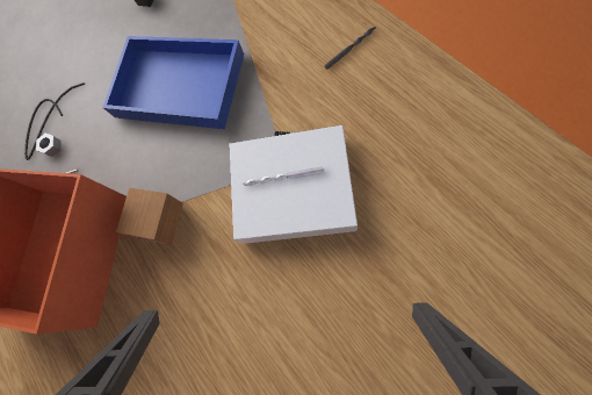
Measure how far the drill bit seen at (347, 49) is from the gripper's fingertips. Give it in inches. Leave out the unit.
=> 15.1
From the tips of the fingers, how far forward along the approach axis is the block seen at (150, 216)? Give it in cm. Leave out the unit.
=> 25.1
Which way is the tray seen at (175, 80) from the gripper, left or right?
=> left
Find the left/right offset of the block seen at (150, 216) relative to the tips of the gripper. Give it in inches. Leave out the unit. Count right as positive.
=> -5.4
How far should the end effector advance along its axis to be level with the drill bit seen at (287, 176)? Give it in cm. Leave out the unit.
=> 25.2
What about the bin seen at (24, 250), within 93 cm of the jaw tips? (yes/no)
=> yes
